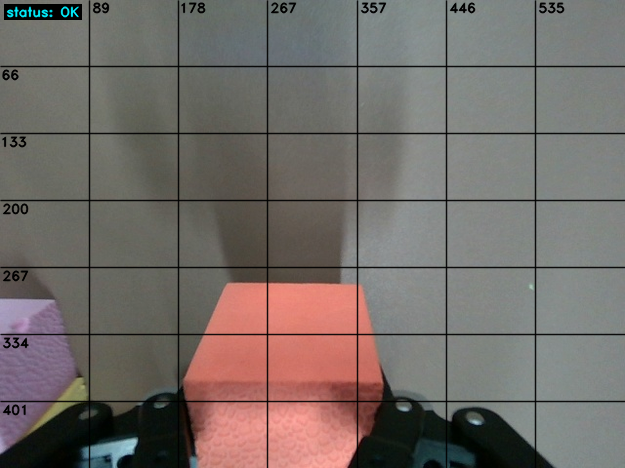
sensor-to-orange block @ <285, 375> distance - 12 centimeters
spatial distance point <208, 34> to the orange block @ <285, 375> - 16 centimeters
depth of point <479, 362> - 23 centimeters
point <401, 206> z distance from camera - 20 centimeters
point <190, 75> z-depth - 19 centimeters
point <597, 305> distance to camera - 22 centimeters
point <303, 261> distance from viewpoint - 22 centimeters
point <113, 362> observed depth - 25 centimeters
